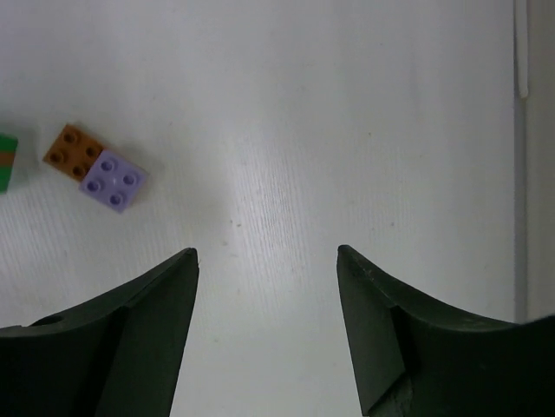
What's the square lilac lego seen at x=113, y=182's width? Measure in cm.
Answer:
3.1 centimeters
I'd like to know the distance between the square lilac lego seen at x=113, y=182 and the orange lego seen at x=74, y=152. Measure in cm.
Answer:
4.2 centimeters
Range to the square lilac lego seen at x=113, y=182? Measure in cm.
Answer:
22.5 centimeters
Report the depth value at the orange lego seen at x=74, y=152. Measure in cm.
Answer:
23.7 centimeters
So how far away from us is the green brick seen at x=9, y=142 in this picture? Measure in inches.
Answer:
8.9 inches
